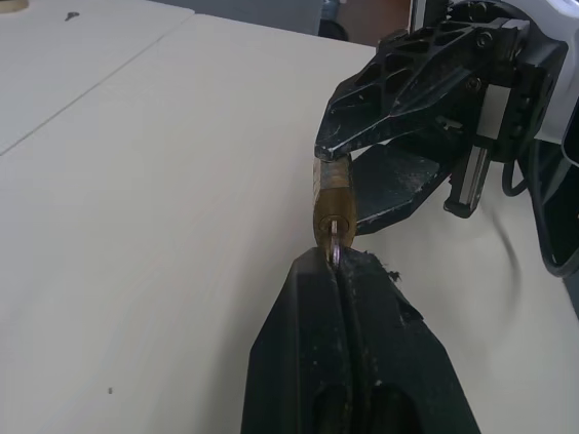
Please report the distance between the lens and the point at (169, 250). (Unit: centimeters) about 23.5 cm
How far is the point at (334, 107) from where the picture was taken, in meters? about 0.119 m
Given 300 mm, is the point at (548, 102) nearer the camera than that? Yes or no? yes
